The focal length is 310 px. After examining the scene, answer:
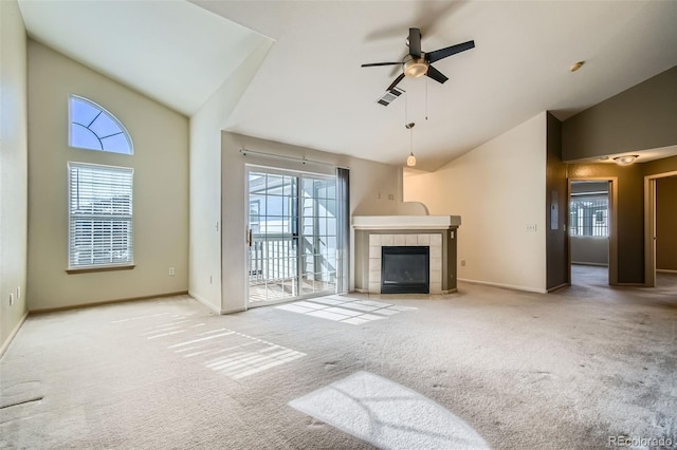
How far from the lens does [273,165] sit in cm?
470

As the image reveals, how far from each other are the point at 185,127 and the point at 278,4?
3.69 m

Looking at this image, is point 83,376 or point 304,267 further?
point 304,267

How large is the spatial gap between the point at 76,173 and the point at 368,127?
14.6 ft

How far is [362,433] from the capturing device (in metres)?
1.76

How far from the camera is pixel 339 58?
11.0 ft

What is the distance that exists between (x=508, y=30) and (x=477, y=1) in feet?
2.22

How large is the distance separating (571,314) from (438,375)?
2.91 m

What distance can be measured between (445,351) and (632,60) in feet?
15.9

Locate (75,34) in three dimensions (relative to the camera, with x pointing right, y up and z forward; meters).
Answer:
(-3.27, 2.37, 3.84)

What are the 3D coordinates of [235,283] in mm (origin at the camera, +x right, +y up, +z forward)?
(-1444, -822, 4324)

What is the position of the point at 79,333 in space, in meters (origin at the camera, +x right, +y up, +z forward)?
(-2.90, -1.22, 3.46)

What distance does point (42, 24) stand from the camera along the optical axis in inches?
149

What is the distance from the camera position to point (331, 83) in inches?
147

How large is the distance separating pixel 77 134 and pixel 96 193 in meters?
0.89

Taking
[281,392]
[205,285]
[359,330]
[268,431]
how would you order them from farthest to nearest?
[205,285] > [359,330] > [281,392] > [268,431]

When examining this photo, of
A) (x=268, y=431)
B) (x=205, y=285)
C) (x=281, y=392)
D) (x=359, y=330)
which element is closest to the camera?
(x=268, y=431)

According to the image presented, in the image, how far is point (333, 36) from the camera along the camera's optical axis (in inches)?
120

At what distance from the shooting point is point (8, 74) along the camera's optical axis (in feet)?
10.3

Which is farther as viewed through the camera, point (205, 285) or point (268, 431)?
point (205, 285)

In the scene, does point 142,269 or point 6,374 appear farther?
point 142,269

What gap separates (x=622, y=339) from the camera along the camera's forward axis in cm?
321

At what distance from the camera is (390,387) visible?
2250mm
